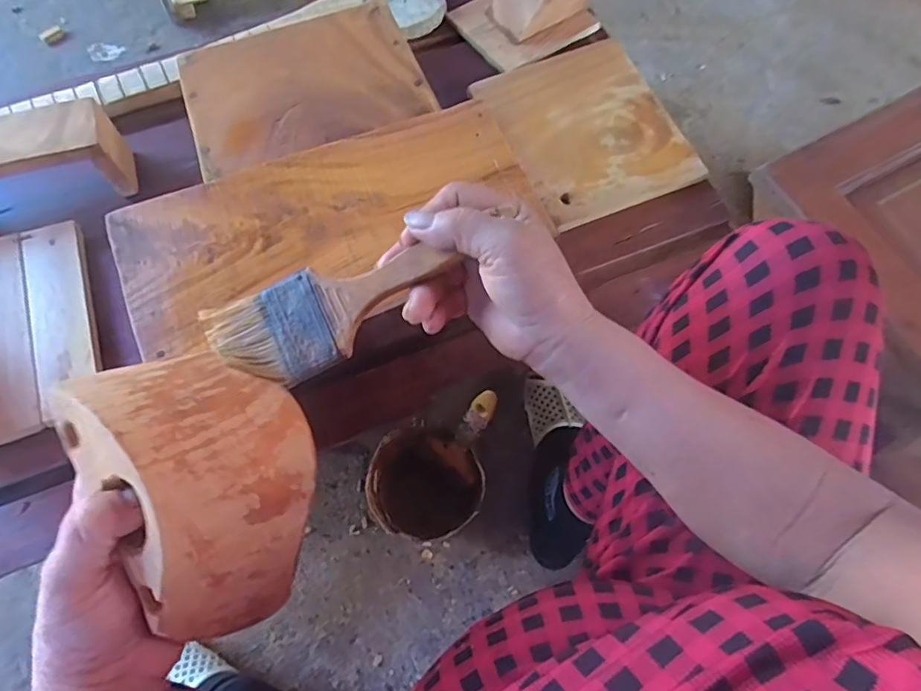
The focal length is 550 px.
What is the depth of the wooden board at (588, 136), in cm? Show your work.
Opposite edges: (469, 88), (706, 177)
True size: about 27.9 cm
Size in the image = sqrt((706 - 469)^2 + (177 - 88)^2) = 253 px
Distance from the camera = focal length * true size / size in the image = 550 * 27.9 / 253 = 60.7 cm
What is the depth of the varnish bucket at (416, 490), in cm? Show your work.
Opposite edges: (364, 487), (484, 487)
True size: about 13.3 cm
Size in the image = 484 - 364 = 120 px
Distance from the camera = focal length * true size / size in the image = 550 * 13.3 / 120 = 61.0 cm
